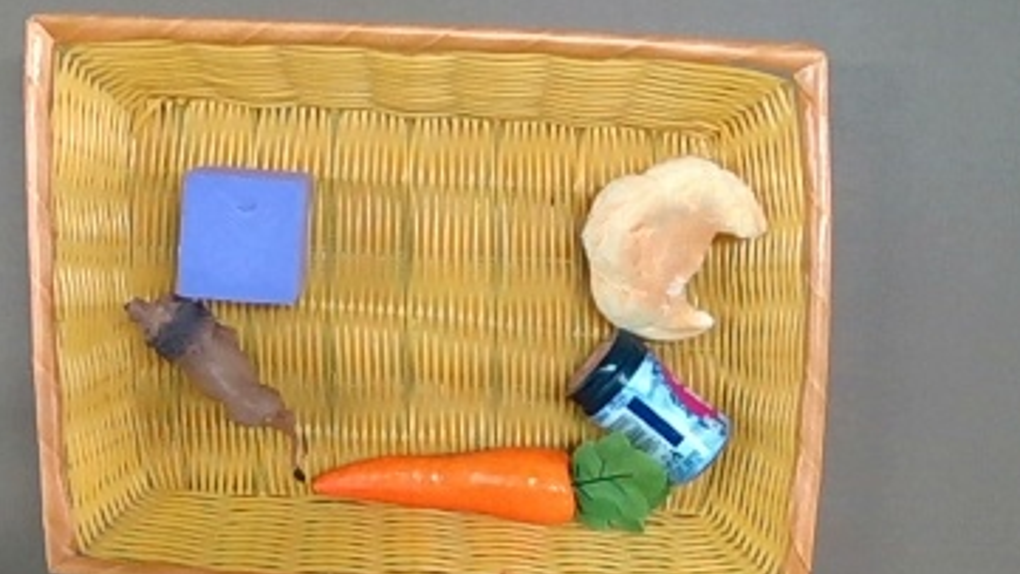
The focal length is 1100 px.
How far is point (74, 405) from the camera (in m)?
0.557
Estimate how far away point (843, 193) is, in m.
0.594
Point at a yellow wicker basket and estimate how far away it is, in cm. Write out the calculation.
Pixel: (459, 154)
Edges: (33, 300), (827, 331)
Size in the image = sqrt((827 - 33)^2 + (331 - 300)^2) = 795 px
True size ≈ 39.3 cm
Distance from the camera = focal length * true size / size in the image = 1100 * 39.3 / 795 = 54.4 cm
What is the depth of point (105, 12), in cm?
59.1
